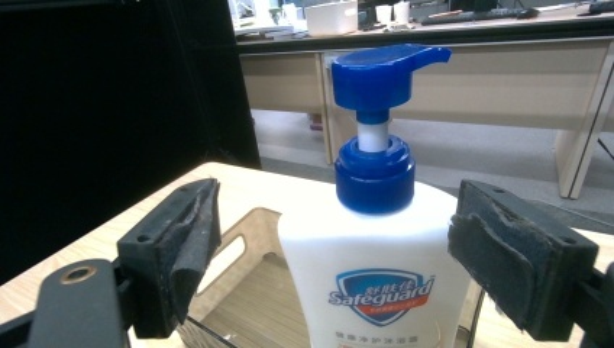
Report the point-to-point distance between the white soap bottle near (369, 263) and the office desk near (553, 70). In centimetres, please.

about 141.9 centimeters

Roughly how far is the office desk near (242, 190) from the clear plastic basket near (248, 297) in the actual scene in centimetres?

about 25.1 centimeters

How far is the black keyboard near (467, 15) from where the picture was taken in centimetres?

about 147.2 centimeters

